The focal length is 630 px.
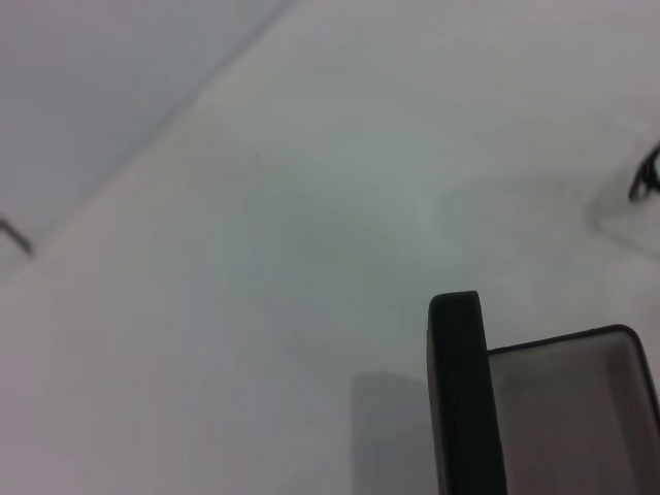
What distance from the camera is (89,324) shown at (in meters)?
0.364

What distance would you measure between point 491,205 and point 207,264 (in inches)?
6.46

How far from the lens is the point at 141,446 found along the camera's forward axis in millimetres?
325

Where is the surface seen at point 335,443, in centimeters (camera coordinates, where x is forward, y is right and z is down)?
(30.7, 0.6, 9.4)

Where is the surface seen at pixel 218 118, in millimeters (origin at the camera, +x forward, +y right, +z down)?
(408, -68, -86)

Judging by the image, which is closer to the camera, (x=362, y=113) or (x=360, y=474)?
(x=360, y=474)

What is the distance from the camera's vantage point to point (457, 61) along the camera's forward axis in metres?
0.392

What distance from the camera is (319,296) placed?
1.126 ft

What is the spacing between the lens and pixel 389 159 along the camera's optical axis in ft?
1.215

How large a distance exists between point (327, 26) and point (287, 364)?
9.08 inches

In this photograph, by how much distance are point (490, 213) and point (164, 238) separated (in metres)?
0.190

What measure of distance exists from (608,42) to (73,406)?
0.373 metres

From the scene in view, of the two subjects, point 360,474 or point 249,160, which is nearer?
point 360,474

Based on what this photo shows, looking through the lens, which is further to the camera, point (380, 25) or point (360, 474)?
point (380, 25)

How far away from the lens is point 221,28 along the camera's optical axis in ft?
1.357

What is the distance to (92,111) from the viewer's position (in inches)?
15.07

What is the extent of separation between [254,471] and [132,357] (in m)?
0.096

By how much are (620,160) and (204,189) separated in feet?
0.780

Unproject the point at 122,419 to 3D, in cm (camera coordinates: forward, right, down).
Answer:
(33.5, -10.6, 8.9)

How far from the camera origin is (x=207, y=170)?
0.393 meters

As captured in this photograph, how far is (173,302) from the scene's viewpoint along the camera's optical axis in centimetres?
36.0
